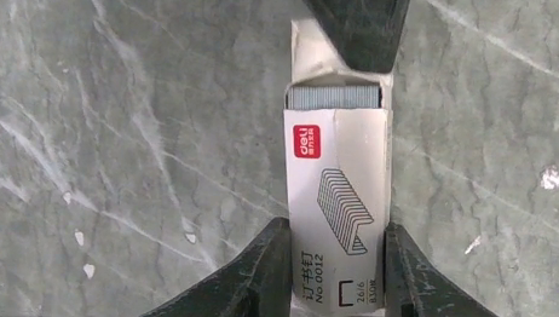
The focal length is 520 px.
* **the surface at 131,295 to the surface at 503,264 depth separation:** 0.029 meters
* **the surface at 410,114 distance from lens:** 0.152 meters
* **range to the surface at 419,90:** 0.151 meters
